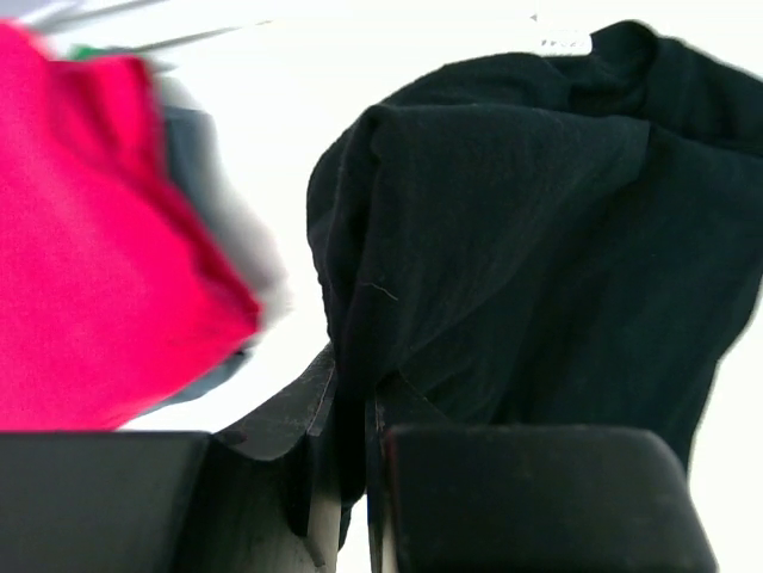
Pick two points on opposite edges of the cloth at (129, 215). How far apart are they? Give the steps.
Actual size: about 19.4 cm
Opposite edges: (129, 56), (129, 419)
Size in the image = 419 - 56 = 363 px
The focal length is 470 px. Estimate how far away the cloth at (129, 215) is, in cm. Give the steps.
Depth = focal length * actual size / size in the image = 470 * 19.4 / 363 = 25.1 cm
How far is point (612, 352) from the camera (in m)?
0.242
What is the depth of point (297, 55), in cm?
28.6
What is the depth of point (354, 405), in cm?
10.8
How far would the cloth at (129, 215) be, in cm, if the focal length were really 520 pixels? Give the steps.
Depth = focal length * actual size / size in the image = 520 * 19.4 / 363 = 27.8 cm
